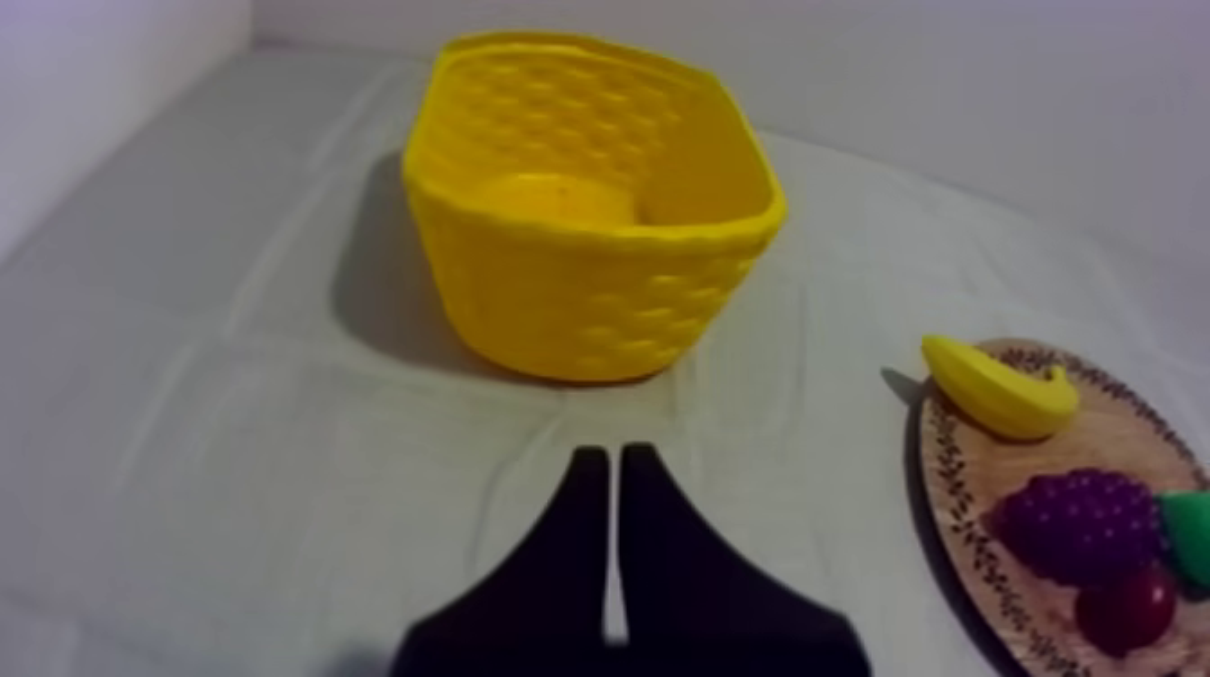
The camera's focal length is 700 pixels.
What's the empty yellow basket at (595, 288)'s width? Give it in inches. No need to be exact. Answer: Width-wise, the empty yellow basket at (595, 288) comes in at 7 inches.
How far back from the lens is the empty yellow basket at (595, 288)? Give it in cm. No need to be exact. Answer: In camera coordinates, the empty yellow basket at (595, 288) has a depth of 31 centimeters.
